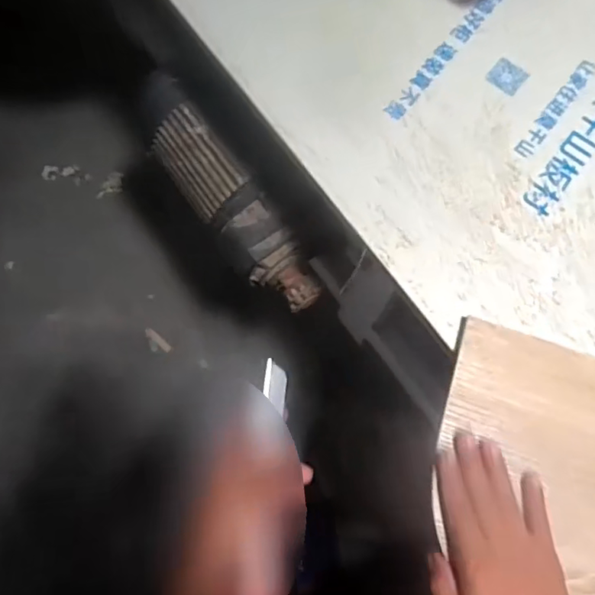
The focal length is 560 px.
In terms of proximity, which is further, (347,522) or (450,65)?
(347,522)

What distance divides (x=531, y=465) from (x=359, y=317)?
26.37 inches

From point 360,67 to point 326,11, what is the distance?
0.276 ft

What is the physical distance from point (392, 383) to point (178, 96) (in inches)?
28.19

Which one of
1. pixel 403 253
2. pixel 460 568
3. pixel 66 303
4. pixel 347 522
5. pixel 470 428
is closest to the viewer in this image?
pixel 460 568

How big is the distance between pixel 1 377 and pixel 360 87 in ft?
3.932

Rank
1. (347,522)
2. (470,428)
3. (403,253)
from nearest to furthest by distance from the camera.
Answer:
1. (470,428)
2. (403,253)
3. (347,522)

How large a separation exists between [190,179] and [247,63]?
0.213 metres

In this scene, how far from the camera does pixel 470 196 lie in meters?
0.532

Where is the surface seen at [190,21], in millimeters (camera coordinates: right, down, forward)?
(-113, -292, 586)

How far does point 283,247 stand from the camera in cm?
72.5

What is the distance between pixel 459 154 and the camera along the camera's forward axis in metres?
0.544

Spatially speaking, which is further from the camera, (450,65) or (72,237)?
(72,237)

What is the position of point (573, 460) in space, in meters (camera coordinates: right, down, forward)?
(0.222, 0.131, 0.460)

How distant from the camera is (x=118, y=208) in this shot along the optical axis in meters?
1.446

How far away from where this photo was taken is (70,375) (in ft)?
4.138

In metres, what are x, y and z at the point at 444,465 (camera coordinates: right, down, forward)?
(0.115, 0.131, 0.445)

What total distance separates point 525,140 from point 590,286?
0.155 metres

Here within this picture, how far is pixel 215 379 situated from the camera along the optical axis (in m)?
1.247

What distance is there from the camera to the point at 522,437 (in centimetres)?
46.3

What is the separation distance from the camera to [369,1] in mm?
595

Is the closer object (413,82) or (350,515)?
(413,82)

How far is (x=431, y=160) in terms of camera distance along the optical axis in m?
0.543
